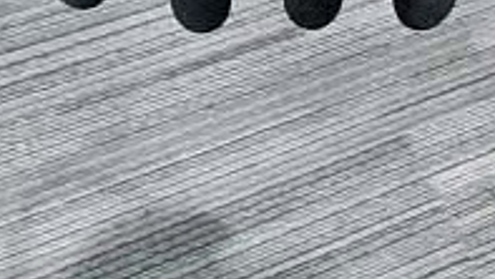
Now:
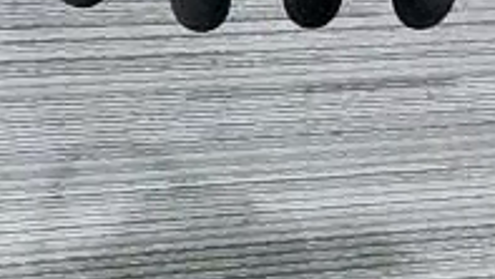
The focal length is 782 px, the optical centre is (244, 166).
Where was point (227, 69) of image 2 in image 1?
[90, 76]
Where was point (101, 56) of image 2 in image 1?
out of view
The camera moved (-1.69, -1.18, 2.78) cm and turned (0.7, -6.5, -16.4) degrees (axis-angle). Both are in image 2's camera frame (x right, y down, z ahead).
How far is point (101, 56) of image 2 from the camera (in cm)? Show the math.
In image 1: out of view, so can't triangulate
Depth ≈ 58.1 cm
